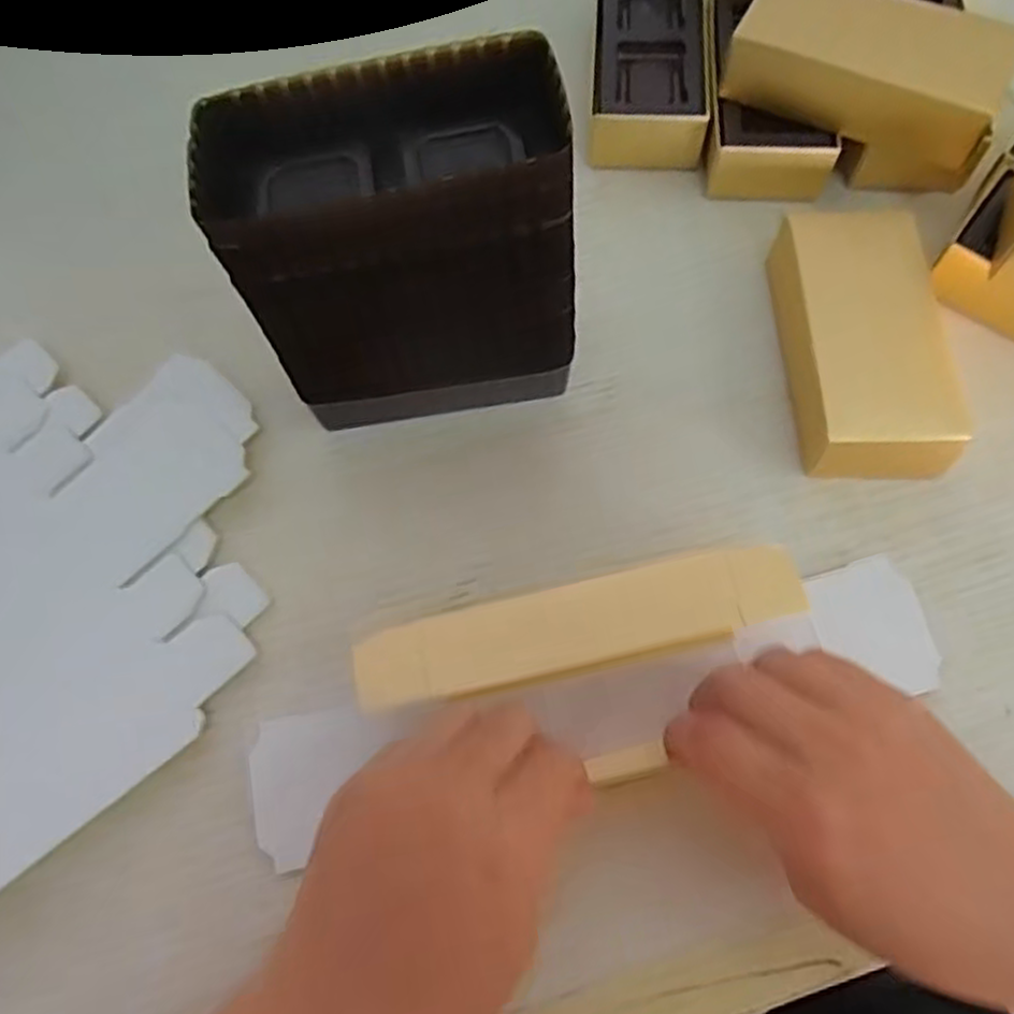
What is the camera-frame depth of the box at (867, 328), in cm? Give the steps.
Edge pixels: (842, 212), (891, 477)
True size across the line of sight ≈ 11.3 cm
Apparent size = √((891 - 842)² + (477 - 212)²) = 269 px
Focal length ≈ 780 px
Depth = focal length × true size / apparent size = 780 × 11.3 / 269 = 32.8 cm
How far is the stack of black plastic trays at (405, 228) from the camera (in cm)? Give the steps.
Edge pixels: (387, 54), (385, 422)
True size across the line of sight ≈ 13.8 cm
Apparent size = √((387 - 385)² + (422 - 54)²) = 368 px
Depth = focal length × true size / apparent size = 780 × 13.8 / 368 = 29.2 cm
